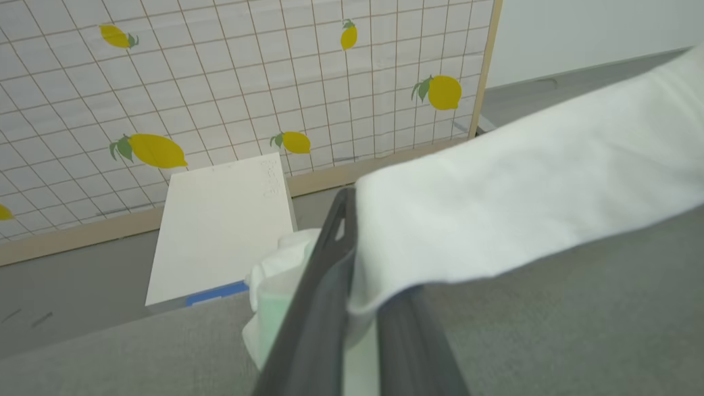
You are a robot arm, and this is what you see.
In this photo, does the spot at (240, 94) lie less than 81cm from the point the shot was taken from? Yes
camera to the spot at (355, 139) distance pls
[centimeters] Its depth is about 72.9cm.
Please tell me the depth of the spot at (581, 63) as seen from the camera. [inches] Roughly 39.4in from the viewpoint.
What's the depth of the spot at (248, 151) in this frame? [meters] Maybe 0.676m.
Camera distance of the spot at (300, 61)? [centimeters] That's 57.4cm.
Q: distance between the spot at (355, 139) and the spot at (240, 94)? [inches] Best guess: 10.3in.
